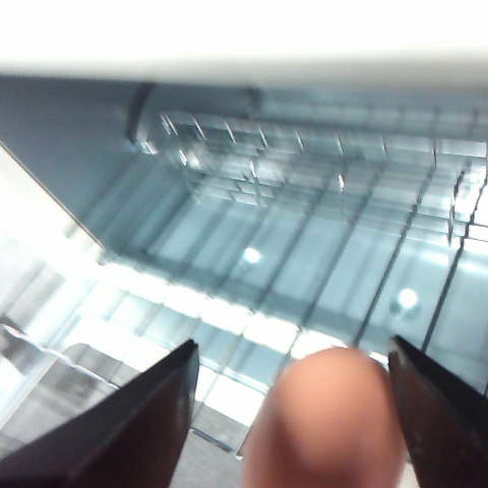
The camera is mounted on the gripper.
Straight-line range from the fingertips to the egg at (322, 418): 0.02 m.
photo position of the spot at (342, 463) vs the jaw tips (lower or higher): Lower.
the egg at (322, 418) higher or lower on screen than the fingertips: Lower.
